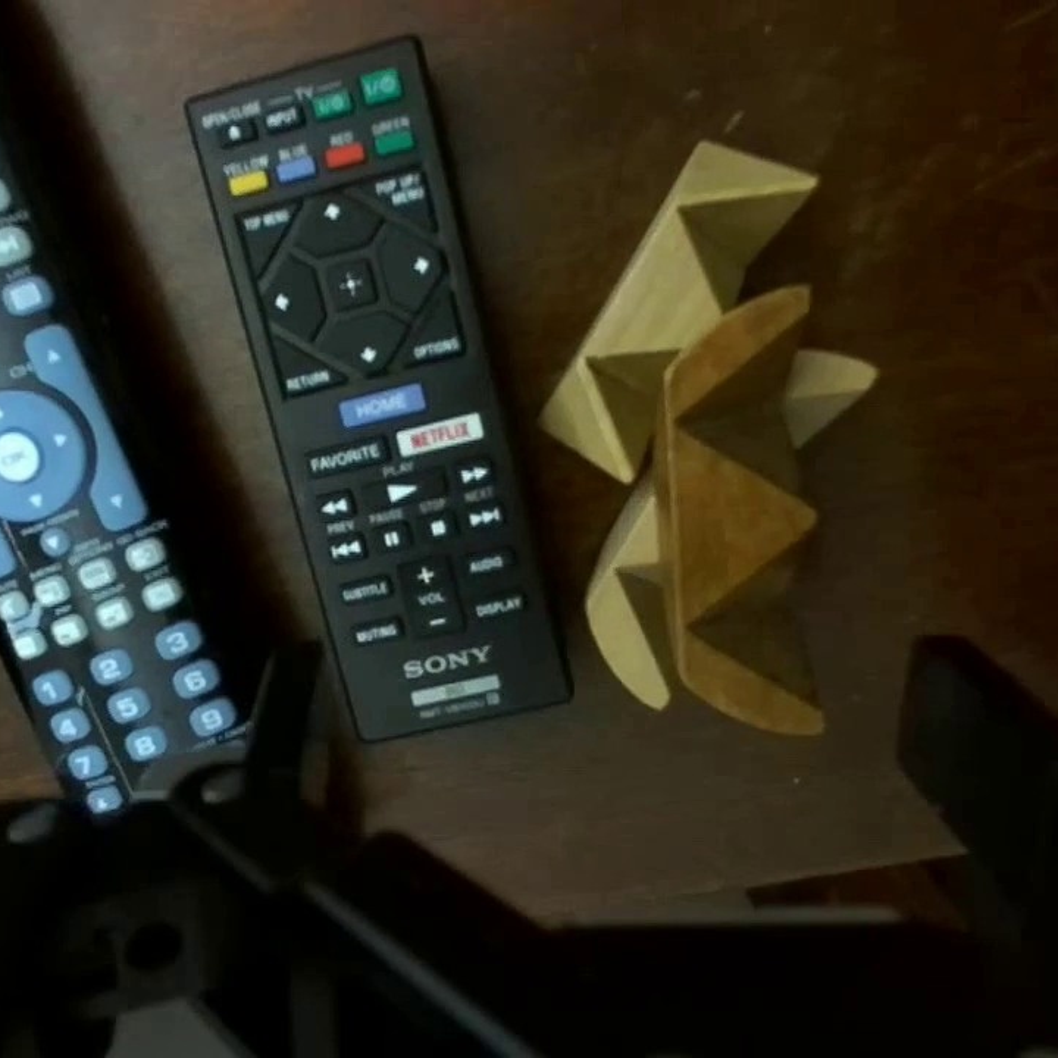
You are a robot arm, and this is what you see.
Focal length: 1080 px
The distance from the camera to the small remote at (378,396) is 20.4 cm.
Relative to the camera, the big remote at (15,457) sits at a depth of 20.3 cm.
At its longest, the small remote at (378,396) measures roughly 12.7 cm.
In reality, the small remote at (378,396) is 4.3 cm wide.
